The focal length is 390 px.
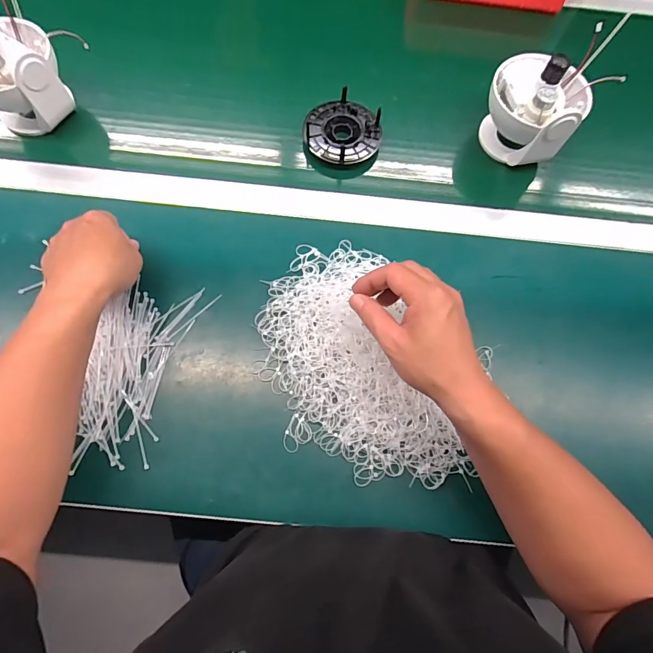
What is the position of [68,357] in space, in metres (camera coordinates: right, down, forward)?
(-0.213, 0.026, 0.327)

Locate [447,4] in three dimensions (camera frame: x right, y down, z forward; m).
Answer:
(0.195, -0.520, 0.638)

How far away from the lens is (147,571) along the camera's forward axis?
86.1 cm

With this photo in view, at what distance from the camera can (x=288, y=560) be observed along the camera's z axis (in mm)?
301

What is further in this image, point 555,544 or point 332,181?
point 332,181

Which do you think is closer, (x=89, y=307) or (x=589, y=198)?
(x=89, y=307)

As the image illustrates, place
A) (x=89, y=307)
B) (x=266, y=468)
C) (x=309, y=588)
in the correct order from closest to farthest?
(x=309, y=588), (x=89, y=307), (x=266, y=468)

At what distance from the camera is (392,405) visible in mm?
397

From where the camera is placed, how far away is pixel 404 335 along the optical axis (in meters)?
0.311

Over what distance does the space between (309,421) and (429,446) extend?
0.124 m

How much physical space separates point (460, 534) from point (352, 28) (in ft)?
2.547

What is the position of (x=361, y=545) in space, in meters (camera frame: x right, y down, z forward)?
(0.029, 0.181, 0.325)

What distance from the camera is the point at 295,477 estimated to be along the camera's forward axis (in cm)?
40.0

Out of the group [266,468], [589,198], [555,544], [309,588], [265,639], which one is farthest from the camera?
[589,198]

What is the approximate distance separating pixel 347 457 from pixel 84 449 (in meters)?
0.264

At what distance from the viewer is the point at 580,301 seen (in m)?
0.441

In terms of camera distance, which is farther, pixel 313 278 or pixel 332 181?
pixel 332 181

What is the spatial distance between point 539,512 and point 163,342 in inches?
15.21

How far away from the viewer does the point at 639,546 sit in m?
0.303

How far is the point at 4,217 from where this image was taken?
0.472 m

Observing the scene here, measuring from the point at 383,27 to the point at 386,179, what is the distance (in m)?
0.363

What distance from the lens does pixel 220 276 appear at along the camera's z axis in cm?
45.9

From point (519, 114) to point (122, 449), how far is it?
22.33 inches
